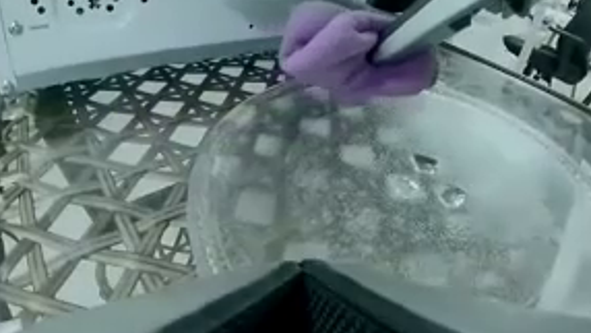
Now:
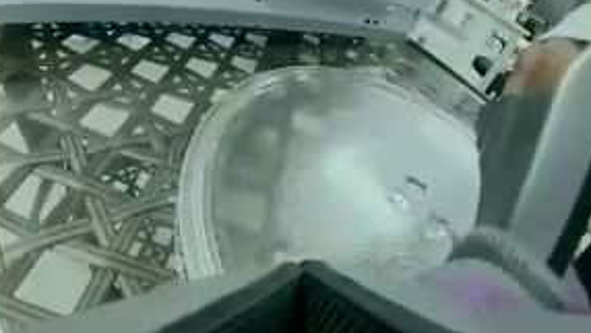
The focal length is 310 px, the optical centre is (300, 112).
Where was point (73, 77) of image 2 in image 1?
[101, 124]
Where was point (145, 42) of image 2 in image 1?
[162, 85]
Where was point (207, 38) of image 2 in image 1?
[218, 72]
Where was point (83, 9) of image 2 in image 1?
[100, 65]
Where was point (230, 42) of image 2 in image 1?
[239, 71]
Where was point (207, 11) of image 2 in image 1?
[209, 46]
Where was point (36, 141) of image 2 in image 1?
[73, 177]
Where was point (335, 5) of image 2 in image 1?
hidden
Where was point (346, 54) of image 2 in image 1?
hidden
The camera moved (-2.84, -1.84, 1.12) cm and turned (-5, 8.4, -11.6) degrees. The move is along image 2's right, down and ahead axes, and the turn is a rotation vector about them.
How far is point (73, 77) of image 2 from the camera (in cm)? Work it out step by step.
In image 1: (101, 124)
Lens distortion: too large to triangulate
Estimated depth ≈ 16.8 cm
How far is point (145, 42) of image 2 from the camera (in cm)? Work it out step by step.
In image 1: (162, 85)
Lens distortion: too large to triangulate
Estimated depth ≈ 22.8 cm
